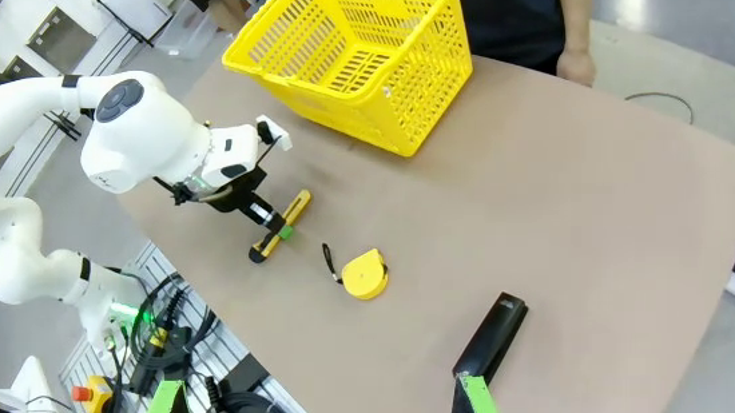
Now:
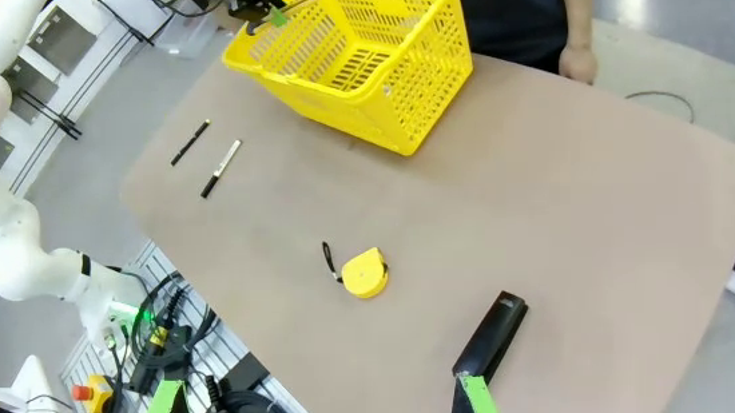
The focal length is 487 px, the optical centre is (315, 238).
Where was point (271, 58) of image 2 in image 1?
[271, 59]
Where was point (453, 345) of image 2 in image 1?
[453, 346]
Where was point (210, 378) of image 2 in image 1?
[210, 380]
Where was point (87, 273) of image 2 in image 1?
[86, 276]
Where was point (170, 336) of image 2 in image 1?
[170, 337]
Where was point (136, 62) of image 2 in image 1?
[136, 63]
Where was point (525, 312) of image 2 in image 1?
[525, 313]
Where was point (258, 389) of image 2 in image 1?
[258, 390]
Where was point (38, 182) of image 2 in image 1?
[37, 182]
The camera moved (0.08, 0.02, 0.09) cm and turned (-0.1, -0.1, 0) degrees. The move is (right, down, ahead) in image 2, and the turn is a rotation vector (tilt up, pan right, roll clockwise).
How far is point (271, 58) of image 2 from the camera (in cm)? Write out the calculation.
In image 1: (271, 59)
Lens distortion: too large to triangulate
Estimated depth ≈ 81.5 cm
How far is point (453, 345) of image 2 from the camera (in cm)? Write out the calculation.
In image 1: (453, 346)
Lens distortion: small
Without the rotation = (453, 346) rotated by (0.1, 0.1, 0) degrees = (454, 345)
Shift in x = 454 − 453 = 1 px, too small to triangulate
Estimated depth ≈ 55.6 cm
